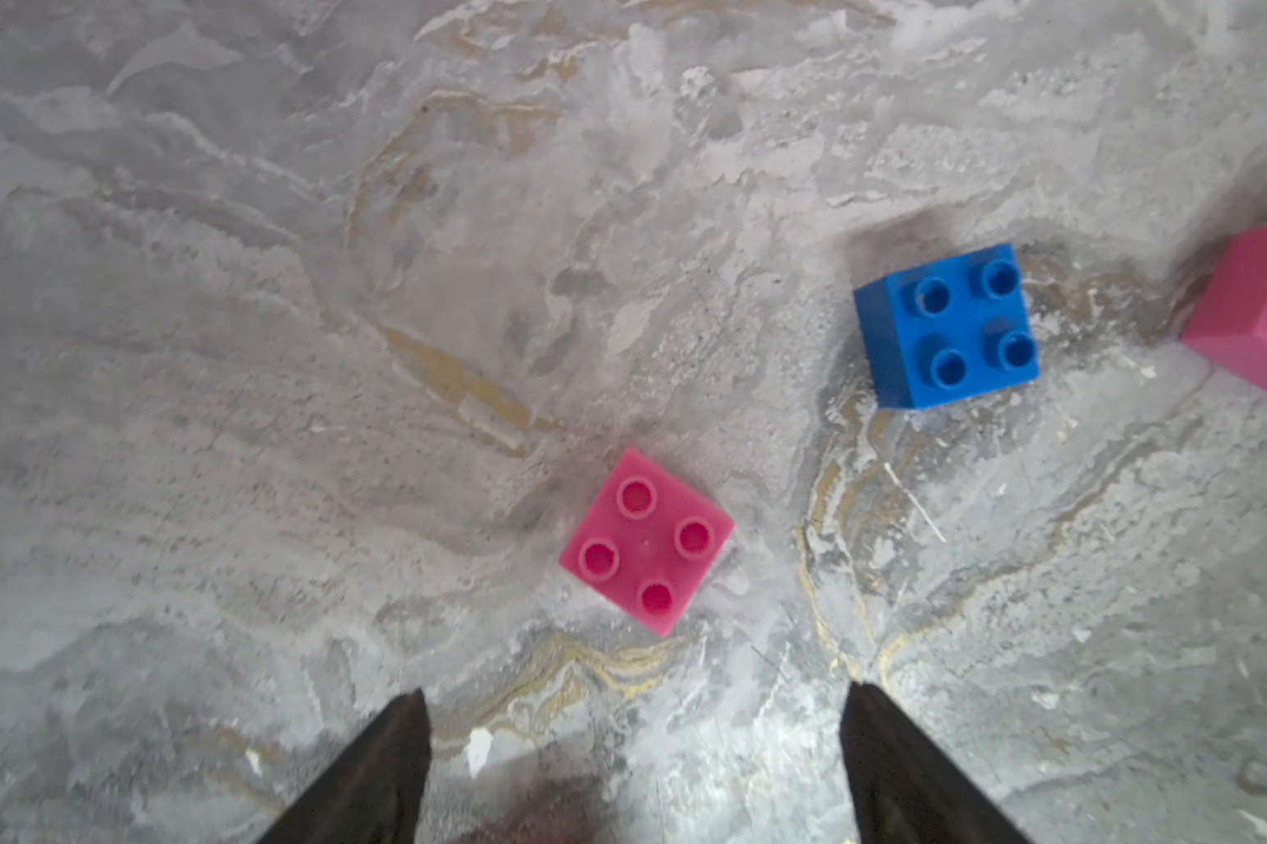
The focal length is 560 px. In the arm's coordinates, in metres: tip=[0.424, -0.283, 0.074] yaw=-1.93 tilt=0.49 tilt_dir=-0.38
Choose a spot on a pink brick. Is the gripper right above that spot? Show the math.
Pink brick: at (642, 549)
Going straight down, the gripper lands at: (635, 628)
Gap right in the image: about 0.002 m
Gap up in the image: about 0.018 m
Image right, in the arm's axes = (cos(yaw), sin(yaw)) = (cos(-1.93), sin(-1.93)) = (-0.352, -0.936)
Image up, in the arm's axes = (-sin(yaw), cos(yaw)) = (0.936, -0.352)
Move = gap right * image right + gap up * image up = 0.002 * (-0.352, -0.936) + 0.018 * (0.936, -0.352) = (0.016, -0.008) m
Target = tip + move = (0.424, -0.283) + (0.016, -0.008) = (0.440, -0.291) m
Distance to move = sqrt(0.016^2 + (-0.008)^2) = 0.018 m
Lined up (within 0.02 m)? 0.018 < 0.02, so yes
